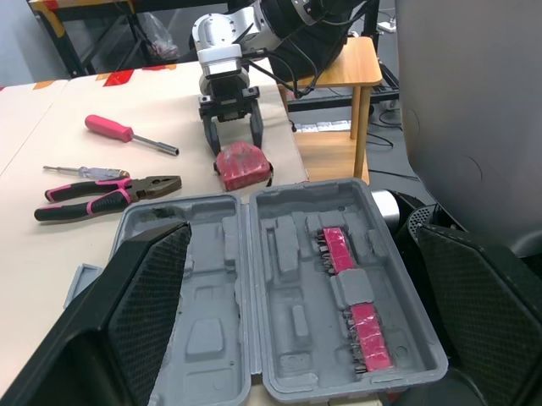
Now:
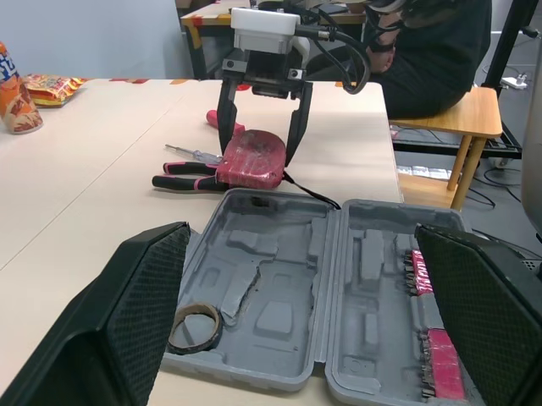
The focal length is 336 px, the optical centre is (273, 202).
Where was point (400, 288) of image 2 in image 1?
[319, 270]
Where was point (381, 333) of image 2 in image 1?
[309, 322]
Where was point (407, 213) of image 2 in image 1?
[312, 191]
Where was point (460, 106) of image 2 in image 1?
[342, 58]
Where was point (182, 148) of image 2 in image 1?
[64, 167]
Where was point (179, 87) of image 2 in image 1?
[46, 91]
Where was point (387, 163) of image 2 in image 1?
[286, 140]
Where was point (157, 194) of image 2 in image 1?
[43, 229]
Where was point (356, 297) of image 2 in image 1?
[281, 290]
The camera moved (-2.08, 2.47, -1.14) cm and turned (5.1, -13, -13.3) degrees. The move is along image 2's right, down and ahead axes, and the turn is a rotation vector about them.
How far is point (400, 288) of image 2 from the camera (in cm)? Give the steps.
Match in image 1: (319, 270)
Lens distortion: small
Corrected for the turn = (319, 270) rotated by (-5.1, 13, 13.3) degrees = (380, 325)
Parallax in y = 325 - 288 = 37 px
Pixels from centre = 325 - 202 = 123 px
Depth = (focal length × move down - pixels from centre × move ahead) / parallax = (336 × 2.47 - 123 × (-1.14)) / 37 = (829.92 - (-140.22)) / 37 = 970.14 / 37 = 26.2 cm
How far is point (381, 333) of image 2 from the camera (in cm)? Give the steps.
Match in image 1: (309, 322)
Lens distortion: small
Corrected for the turn = (309, 322) rotated by (-5.1, 13, 13.3) degrees = (356, 378)
Parallax in y = 378 - 333 = 45 px
Pixels from centre = 378 - 202 = 176 px
Depth = (focal length × move down - pixels from centre × move ahead) / parallax = (336 × 2.47 - 176 × (-1.14)) / 45 = (829.92 - (-200.64)) / 45 = 1030.56 / 45 = 22.9 cm
